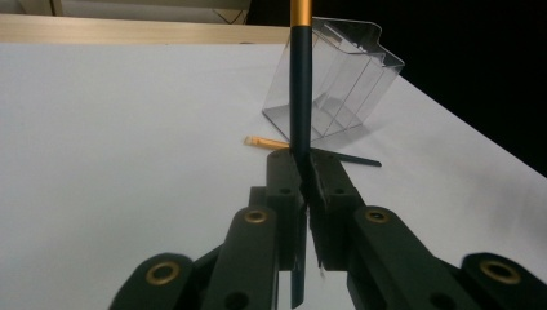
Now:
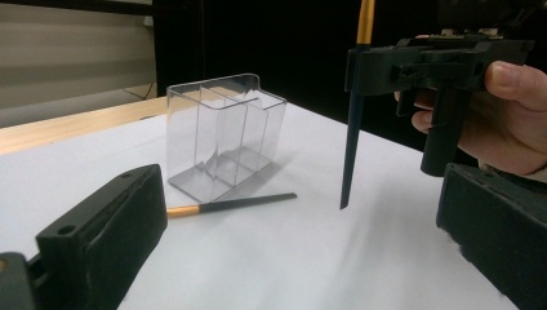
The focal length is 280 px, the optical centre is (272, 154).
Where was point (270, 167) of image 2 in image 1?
[359, 128]
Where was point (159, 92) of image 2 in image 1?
[248, 20]
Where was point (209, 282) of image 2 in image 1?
hidden
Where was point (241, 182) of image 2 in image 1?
[330, 135]
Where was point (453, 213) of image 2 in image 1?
on the gripper
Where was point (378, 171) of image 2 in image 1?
[470, 168]
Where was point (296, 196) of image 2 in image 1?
[380, 166]
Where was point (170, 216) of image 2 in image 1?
[261, 146]
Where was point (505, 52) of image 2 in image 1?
out of view
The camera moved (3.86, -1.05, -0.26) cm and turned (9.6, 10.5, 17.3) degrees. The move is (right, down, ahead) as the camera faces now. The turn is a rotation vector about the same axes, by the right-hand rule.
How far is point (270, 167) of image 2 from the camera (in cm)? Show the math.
Same point in image 1: (359, 128)
Lens distortion: small
With the camera's turn undone = (359, 128) rotated by (-9.6, -10.5, -17.3) degrees = (301, 158)
Shift in x = 301 - 270 = 31 px
Pixels from centre = 301 - 272 = 29 px
Depth = (focal length × move right - pixels from centre × move ahead) / shift = (280 × 3.86 - 29 × (-0.26)) / 31 = (1080.8 - (-7.54)) / 31 = 1088.34 / 31 = 35.1 cm
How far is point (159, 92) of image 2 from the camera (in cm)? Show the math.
Same point in image 1: (248, 20)
Lens distortion: small
With the camera's turn undone = (248, 20) rotated by (-9.6, -10.5, -17.3) degrees = (167, 89)
Shift in x = 167 - 159 = 8 px, too small to triangulate
Depth by eye ≈ 137.4 cm
